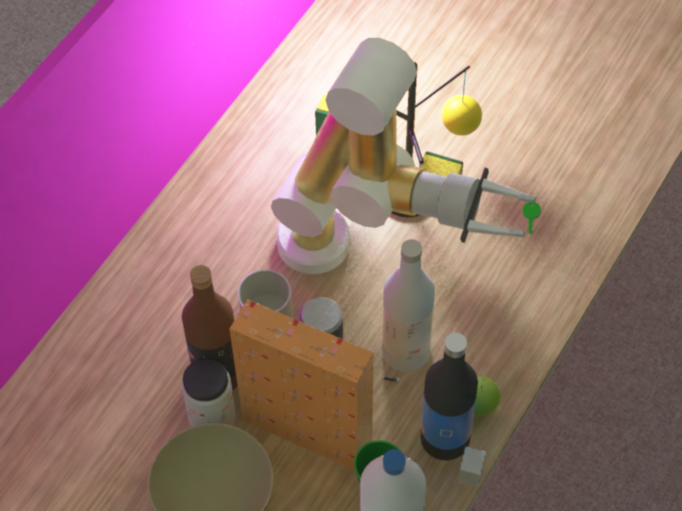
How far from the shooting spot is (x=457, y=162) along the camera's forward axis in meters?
2.356

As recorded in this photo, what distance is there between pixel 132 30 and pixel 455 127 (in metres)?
0.561

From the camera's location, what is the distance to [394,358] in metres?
2.347

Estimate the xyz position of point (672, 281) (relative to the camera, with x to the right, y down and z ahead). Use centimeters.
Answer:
(70.6, 5.5, 322.7)

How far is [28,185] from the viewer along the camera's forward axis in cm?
215.0

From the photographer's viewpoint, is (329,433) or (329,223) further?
(329,223)

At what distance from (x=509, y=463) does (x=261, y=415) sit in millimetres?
876

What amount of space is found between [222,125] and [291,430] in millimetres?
623

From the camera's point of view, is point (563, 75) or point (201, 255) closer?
point (201, 255)

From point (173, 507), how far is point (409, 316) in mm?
449

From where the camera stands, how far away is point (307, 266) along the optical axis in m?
2.447

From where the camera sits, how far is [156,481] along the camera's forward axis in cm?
222.3

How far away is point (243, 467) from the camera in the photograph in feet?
7.439

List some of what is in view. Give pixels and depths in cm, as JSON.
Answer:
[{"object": "key", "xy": [531, 213], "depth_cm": 213.9}]

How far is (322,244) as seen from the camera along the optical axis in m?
2.444

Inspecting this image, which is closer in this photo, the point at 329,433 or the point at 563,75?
the point at 329,433

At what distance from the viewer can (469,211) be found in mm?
2157

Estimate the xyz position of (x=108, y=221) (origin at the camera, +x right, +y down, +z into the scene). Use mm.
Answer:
(-373, -55, 2431)
